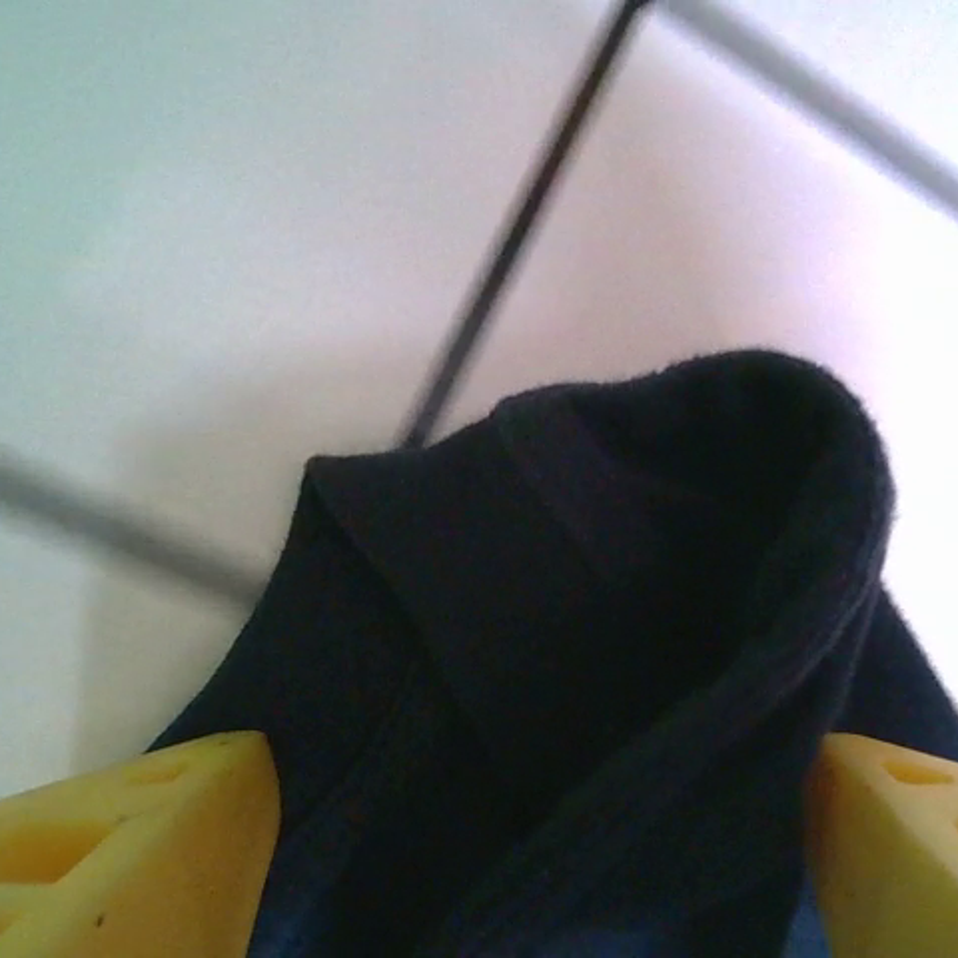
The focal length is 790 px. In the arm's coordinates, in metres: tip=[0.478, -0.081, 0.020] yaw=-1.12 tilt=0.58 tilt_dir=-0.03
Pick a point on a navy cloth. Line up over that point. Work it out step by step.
Navy cloth: at (549, 657)
Going straight down, the gripper lands at: (531, 765)
Gap right in the image ≈ 0.003 m
Gap up in the image ≈ 0.013 m
Image right, in the arm's axes = (cos(yaw), sin(yaw)) = (cos(-1.12), sin(-1.12)) = (0.436, -0.900)
Image up, in the arm's axes = (-sin(yaw), cos(yaw)) = (0.900, 0.436)
Move = gap right * image right + gap up * image up = 0.003 * (0.436, -0.900) + 0.013 * (0.900, 0.436) = (0.013, 0.003) m
New position = tip + move = (0.478, -0.081) + (0.013, 0.003) = (0.491, -0.078) m
Length of the move = sqrt(0.013^2 + 0.003^2) = 0.013 m
Lined up to begin with (within 0.02 m)? 0.013 < 0.02, so yes
